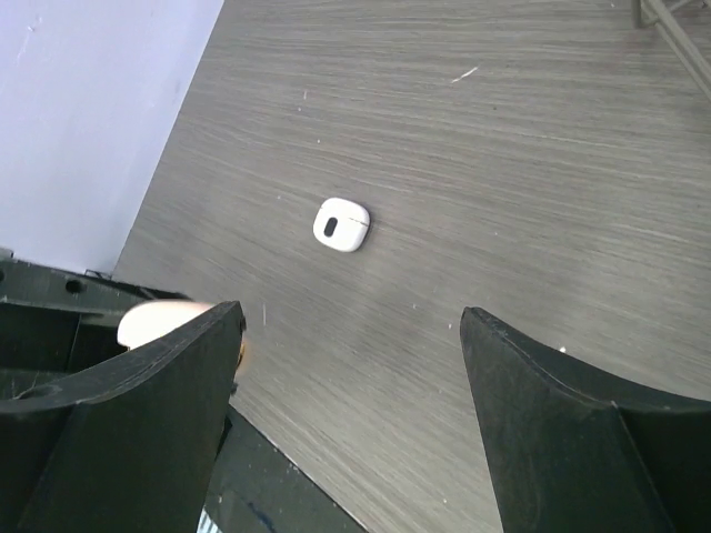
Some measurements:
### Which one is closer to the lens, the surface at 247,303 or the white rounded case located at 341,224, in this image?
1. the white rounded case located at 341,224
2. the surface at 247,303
1

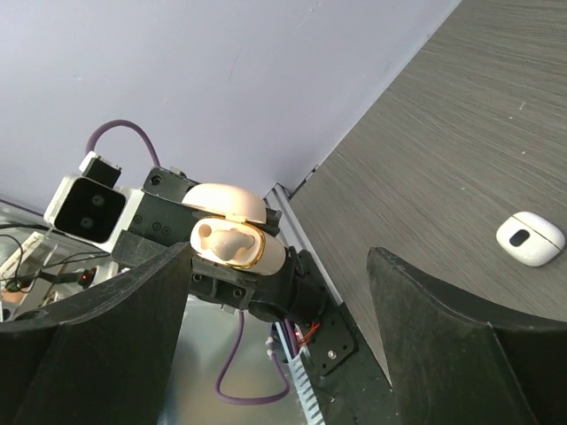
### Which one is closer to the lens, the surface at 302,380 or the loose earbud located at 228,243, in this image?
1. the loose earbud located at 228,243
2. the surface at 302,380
1

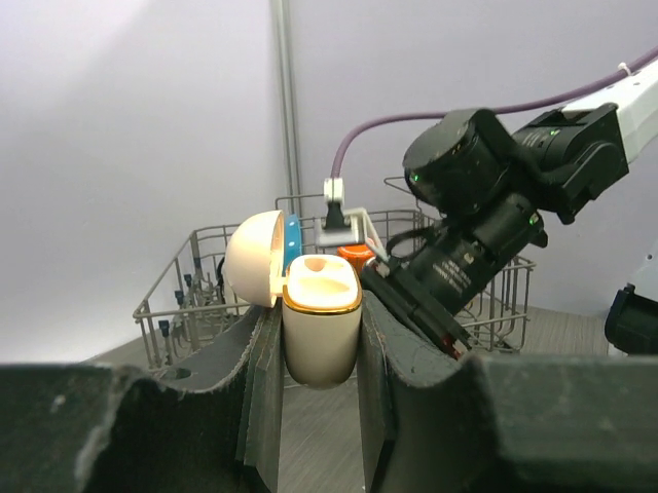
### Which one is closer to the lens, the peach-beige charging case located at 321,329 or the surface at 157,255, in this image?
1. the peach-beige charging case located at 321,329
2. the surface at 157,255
1

